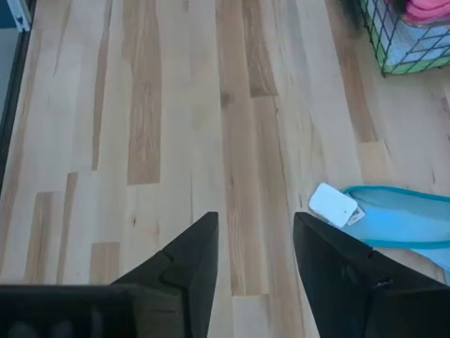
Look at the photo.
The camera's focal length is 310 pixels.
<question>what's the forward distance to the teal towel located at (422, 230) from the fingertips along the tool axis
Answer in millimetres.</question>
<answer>198 mm</answer>
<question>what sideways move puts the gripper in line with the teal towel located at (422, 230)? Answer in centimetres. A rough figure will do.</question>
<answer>21 cm right</answer>
